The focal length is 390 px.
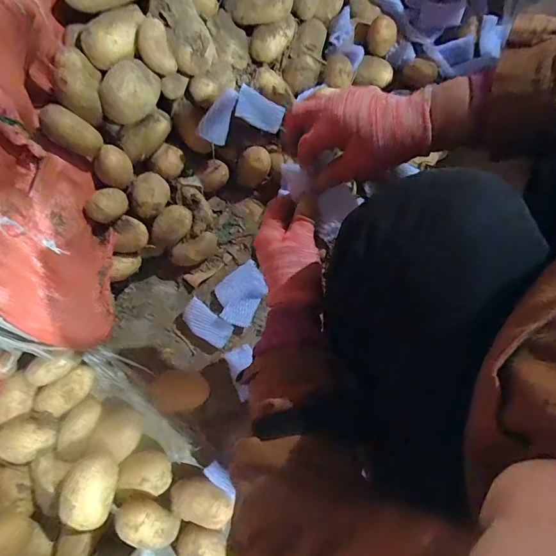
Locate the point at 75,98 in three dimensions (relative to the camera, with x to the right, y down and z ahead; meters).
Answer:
(-0.289, -0.256, 0.555)

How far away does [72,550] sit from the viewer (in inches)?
22.25

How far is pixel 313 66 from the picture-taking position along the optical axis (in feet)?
2.416

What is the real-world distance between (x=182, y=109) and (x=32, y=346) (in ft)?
1.484

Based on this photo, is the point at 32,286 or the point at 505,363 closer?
the point at 505,363

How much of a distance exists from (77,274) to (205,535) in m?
0.439

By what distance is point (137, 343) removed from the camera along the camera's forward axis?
0.705 metres

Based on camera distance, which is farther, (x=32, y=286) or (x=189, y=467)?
(x=189, y=467)

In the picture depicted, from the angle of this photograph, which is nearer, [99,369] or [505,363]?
[505,363]

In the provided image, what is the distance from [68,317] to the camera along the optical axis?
0.580m

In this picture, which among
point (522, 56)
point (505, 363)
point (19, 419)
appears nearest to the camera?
point (505, 363)

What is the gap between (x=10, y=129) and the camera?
39.5 centimetres

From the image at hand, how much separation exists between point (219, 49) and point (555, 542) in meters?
0.790

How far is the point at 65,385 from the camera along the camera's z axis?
2.114ft

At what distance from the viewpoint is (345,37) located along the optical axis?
73.6 cm

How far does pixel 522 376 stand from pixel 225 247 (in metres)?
0.632

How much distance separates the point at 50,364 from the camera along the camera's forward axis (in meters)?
0.617

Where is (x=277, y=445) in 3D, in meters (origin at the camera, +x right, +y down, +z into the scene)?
(0.000, 0.134, 0.312)

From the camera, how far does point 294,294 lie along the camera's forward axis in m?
0.373

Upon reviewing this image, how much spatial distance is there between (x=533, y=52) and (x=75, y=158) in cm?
59.4

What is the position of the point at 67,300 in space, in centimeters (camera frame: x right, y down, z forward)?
(-31.5, 3.4, 58.2)

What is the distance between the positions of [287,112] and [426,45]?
374 millimetres

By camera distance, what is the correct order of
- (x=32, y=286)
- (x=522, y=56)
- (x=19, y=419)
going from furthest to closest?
1. (x=19, y=419)
2. (x=32, y=286)
3. (x=522, y=56)
